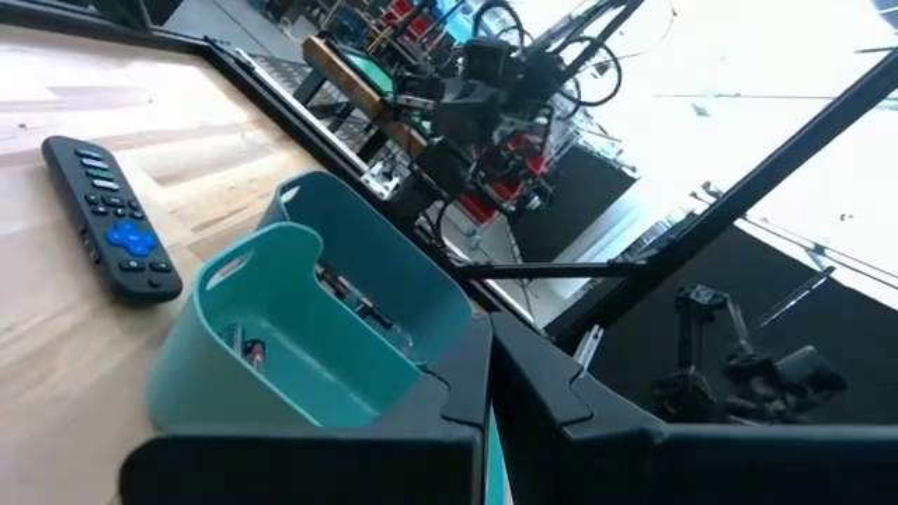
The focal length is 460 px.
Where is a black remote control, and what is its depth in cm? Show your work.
Position in the image: (126, 251)
Edge pixels: (79, 235), (138, 203)
Size in the image = √((138 - 79)² + (235 - 203)²) = 67 px
Real size ≈ 4.1 cm
Depth = focal length × real size / size in the image = 460 × 4.1 / 67 = 28.1 cm
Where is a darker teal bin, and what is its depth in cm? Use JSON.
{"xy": [369, 254], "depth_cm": 46.7}
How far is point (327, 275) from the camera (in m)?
0.45
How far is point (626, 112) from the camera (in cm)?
455.4
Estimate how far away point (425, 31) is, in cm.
338.1
